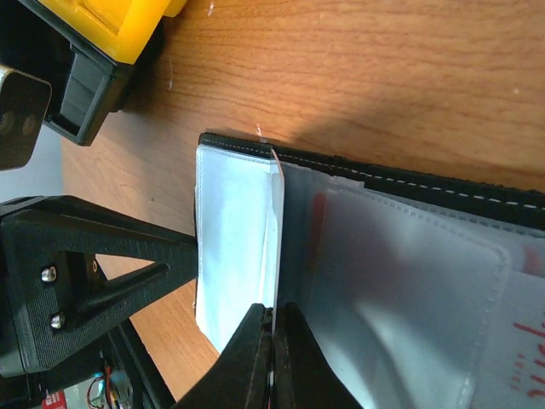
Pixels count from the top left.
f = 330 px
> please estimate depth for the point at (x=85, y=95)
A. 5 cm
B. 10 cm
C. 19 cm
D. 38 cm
C. 19 cm
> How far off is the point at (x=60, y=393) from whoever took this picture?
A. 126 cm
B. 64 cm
B. 64 cm
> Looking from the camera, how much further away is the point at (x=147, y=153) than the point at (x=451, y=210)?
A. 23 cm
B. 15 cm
B. 15 cm
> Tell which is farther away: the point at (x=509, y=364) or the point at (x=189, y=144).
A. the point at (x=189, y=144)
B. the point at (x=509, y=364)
A. the point at (x=189, y=144)
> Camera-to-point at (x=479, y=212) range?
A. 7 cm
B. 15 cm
A. 7 cm
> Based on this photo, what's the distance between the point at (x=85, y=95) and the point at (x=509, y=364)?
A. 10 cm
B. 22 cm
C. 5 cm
B. 22 cm
